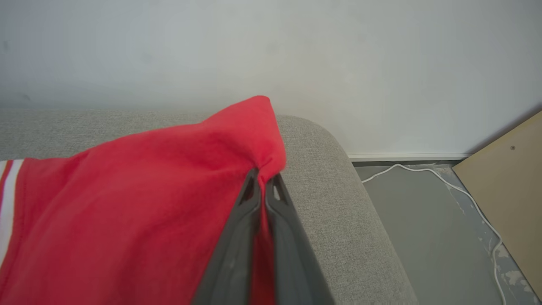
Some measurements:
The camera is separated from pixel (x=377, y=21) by 34.4 cm.
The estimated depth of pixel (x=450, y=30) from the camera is 38.2 cm.
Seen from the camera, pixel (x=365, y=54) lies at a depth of 39.3 cm.
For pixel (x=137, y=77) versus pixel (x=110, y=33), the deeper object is pixel (x=137, y=77).
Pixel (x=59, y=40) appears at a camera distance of 25.7 cm.
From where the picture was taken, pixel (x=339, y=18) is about 32.8 cm away.
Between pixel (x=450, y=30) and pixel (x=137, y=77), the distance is 57.7 cm.
